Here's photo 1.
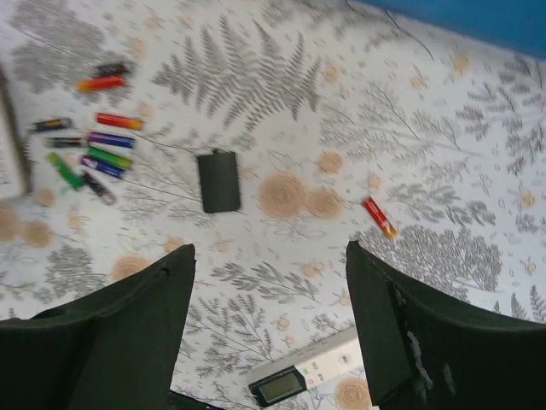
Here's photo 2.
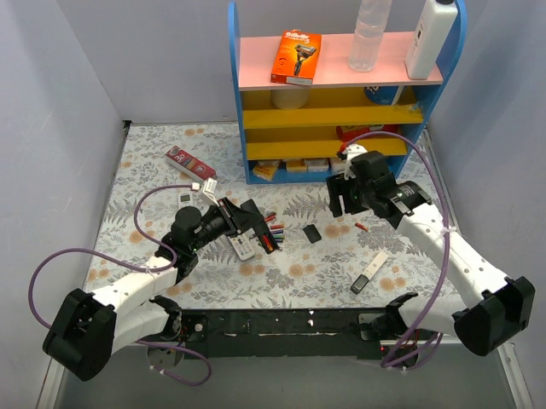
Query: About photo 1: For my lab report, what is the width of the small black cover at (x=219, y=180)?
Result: 0.038 m
